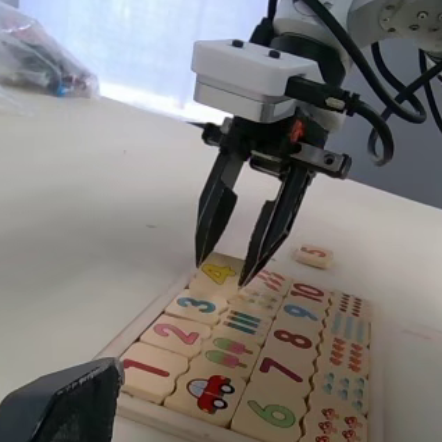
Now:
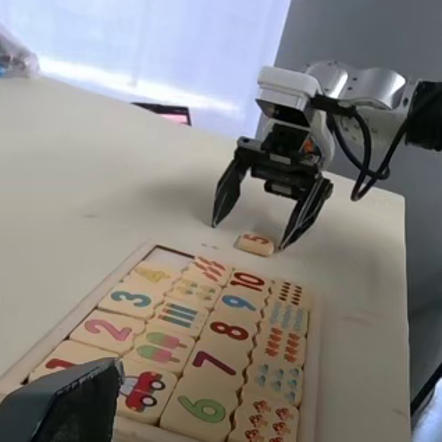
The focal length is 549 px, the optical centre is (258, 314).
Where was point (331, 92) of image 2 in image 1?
moved
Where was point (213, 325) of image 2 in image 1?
[277, 333]
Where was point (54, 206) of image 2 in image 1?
[119, 216]
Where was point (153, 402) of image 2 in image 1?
[224, 405]
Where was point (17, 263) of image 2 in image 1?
[87, 268]
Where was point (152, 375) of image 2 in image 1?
[221, 379]
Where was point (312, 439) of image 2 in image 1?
out of view
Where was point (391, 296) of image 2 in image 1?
out of view
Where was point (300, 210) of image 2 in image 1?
moved
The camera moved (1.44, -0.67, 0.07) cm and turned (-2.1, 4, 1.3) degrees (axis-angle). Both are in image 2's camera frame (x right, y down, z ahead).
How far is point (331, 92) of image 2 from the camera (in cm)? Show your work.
In image 1: it moved, so can't triangulate
Estimated depth: about 45.0 cm
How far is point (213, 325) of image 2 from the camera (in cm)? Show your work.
In image 1: (277, 333)
Lens distortion: small
Without the rotation = (277, 333) rotated by (2.1, -4, -1.3) degrees = (239, 313)
Parallax in x = 239 - 213 = 26 px
Pixels from centre = 239 - 258 = -19 px
Depth = (focal length * move right - pixels from centre * move ahead) / parallax = (549 * 1.44 - (-19) * 0.07) / 26 = (790.56 - (-1.33)) / 26 = 791.89 / 26 = 30.5 cm
